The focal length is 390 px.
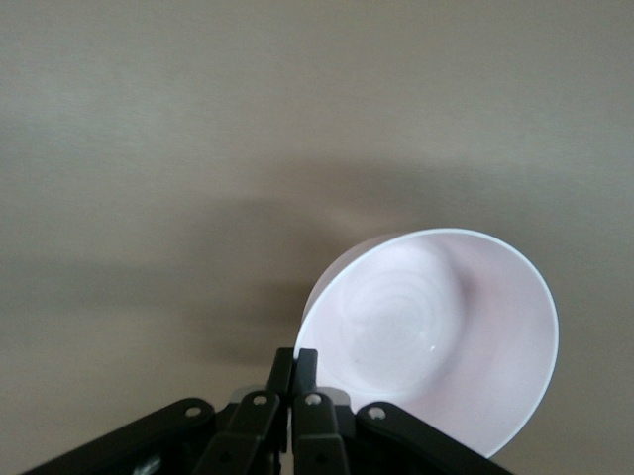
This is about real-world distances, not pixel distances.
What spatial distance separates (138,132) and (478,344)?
0.23 m

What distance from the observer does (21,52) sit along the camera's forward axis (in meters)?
0.22

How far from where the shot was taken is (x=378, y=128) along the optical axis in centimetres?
25.3

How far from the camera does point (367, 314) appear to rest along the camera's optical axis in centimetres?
20.0

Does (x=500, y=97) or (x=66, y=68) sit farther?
(x=500, y=97)

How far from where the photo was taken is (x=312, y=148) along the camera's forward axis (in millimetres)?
250

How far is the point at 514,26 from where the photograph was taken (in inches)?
9.85

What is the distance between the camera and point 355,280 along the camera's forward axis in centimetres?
19.6

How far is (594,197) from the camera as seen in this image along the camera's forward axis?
285 mm

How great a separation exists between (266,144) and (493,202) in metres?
0.17

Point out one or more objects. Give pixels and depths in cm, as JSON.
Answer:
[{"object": "pink bowl", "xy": [436, 331], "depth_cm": 20.4}]

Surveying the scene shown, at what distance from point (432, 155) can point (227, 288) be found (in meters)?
0.17

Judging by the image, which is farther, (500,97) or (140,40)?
(500,97)

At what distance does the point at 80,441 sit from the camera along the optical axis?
27.2 centimetres

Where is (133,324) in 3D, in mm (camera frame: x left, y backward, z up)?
(126, -258, -56)

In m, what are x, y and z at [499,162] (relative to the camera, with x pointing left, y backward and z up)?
(-0.127, -0.269, 0.056)

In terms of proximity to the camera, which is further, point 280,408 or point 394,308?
point 394,308

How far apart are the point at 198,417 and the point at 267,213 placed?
16.3 centimetres
